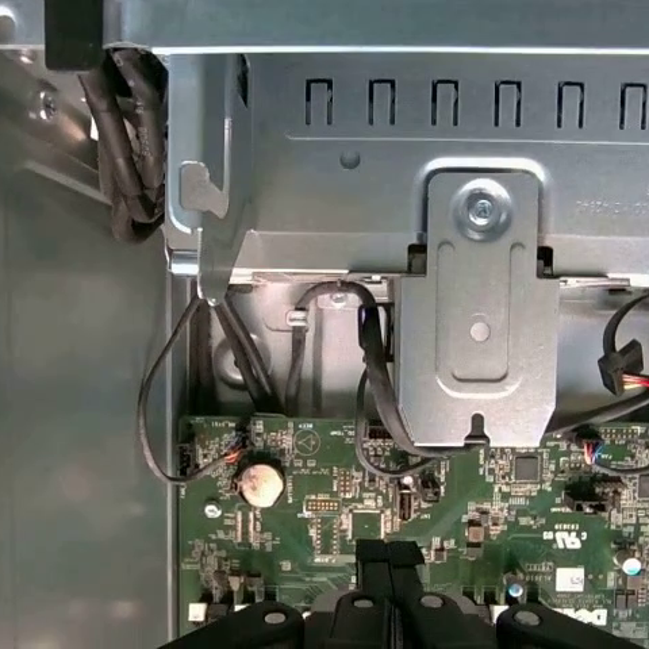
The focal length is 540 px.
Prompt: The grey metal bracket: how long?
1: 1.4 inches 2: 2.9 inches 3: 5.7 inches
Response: 2: 2.9 inches

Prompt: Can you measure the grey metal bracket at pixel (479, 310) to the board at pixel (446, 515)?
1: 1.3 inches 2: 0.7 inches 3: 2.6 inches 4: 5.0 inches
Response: 4: 5.0 inches

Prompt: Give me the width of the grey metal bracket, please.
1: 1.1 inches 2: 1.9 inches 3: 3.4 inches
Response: 2: 1.9 inches

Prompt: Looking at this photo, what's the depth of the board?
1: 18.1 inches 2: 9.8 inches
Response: 2: 9.8 inches

